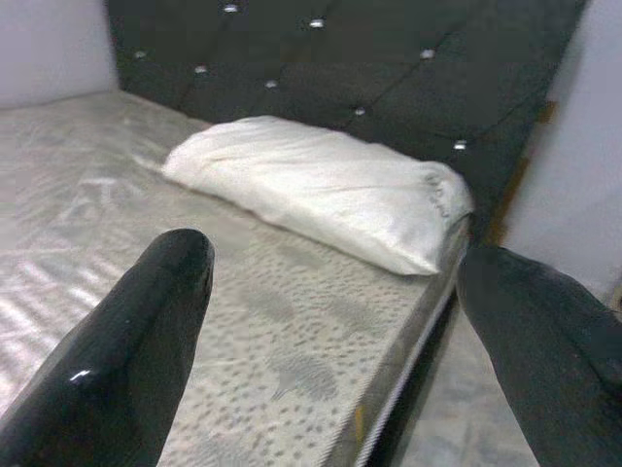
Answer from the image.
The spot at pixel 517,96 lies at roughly 86.5cm from the camera.
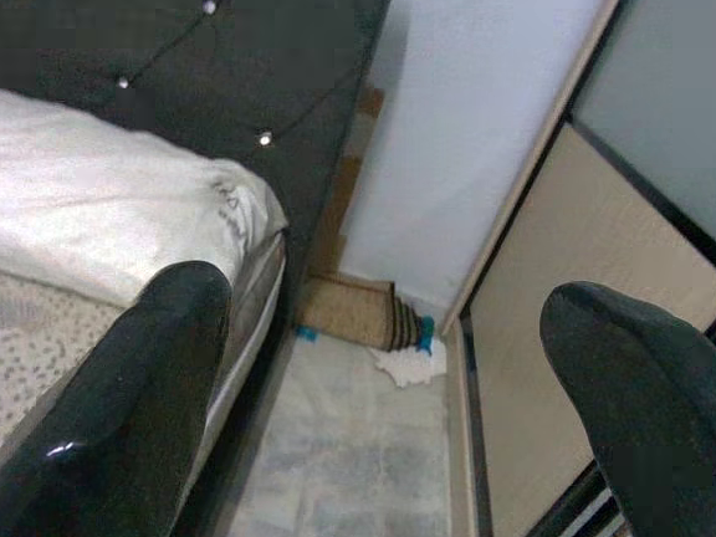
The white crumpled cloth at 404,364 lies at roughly 138.7cm from the camera.
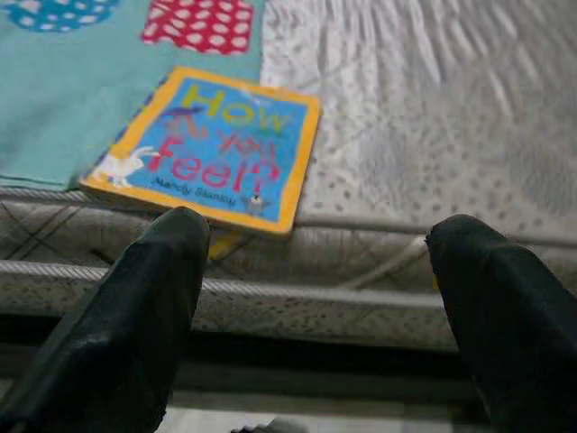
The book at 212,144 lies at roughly 34.2cm from the camera.
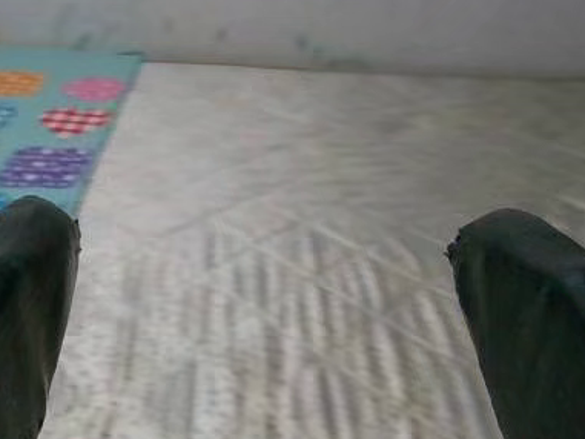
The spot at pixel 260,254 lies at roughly 82.2cm from the camera.
